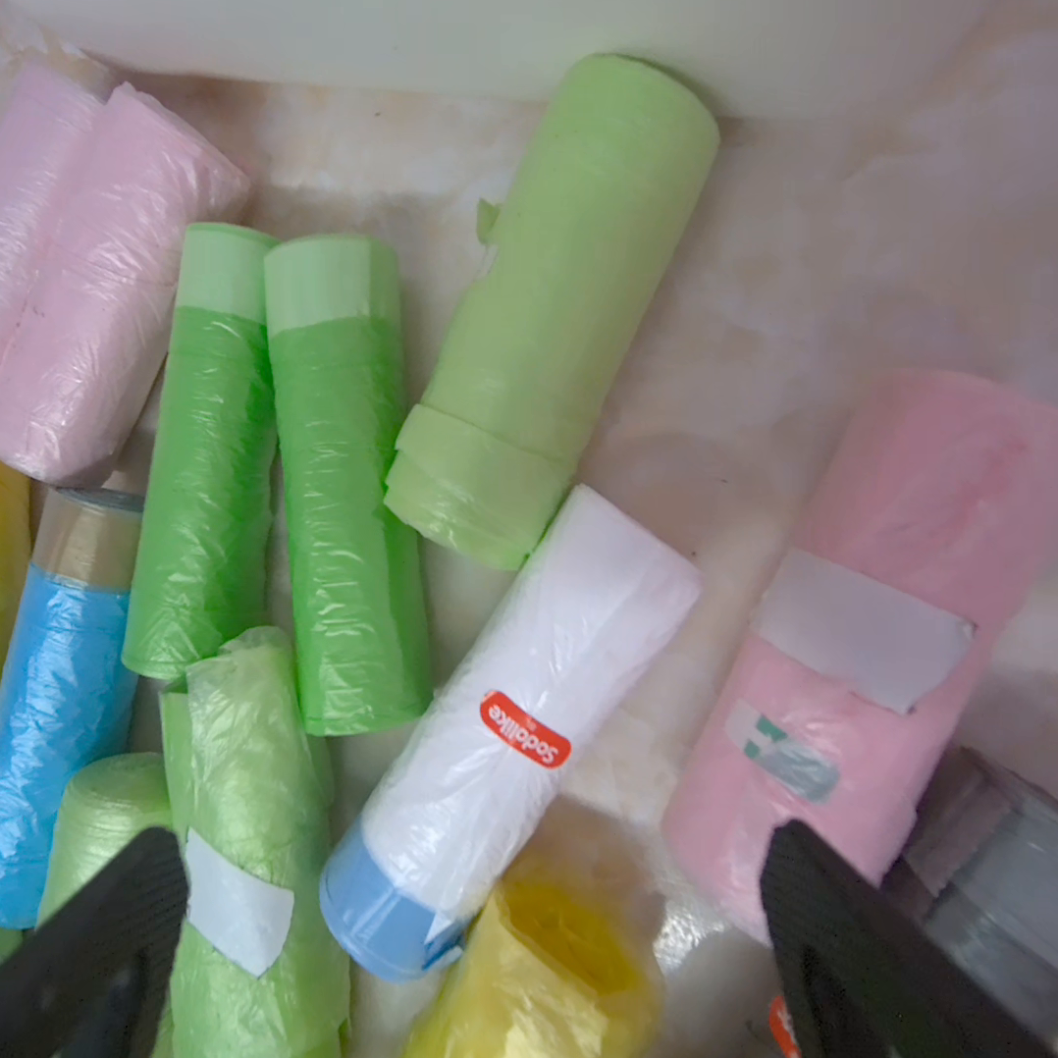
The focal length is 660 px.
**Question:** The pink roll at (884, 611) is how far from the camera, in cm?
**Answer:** Maybe 15.0 cm.

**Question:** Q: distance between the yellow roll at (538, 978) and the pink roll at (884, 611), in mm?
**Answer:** I'd say 125 mm.

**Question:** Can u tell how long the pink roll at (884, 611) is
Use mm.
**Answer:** 129 mm end to end.

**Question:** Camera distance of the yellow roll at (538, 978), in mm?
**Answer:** Its depth is about 176 mm.

